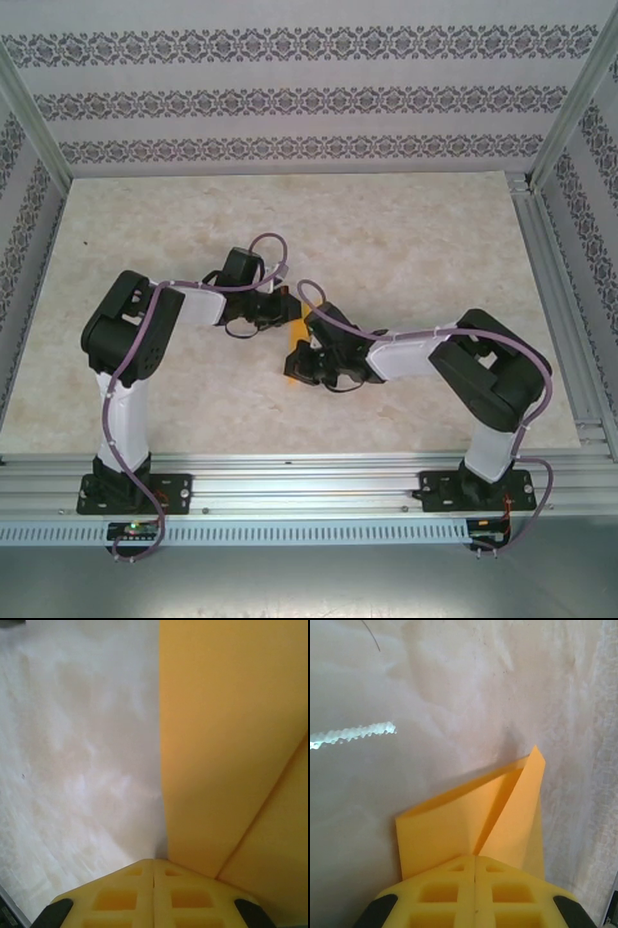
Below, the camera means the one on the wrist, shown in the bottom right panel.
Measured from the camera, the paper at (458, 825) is 9cm away.
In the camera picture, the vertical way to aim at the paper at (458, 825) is up.
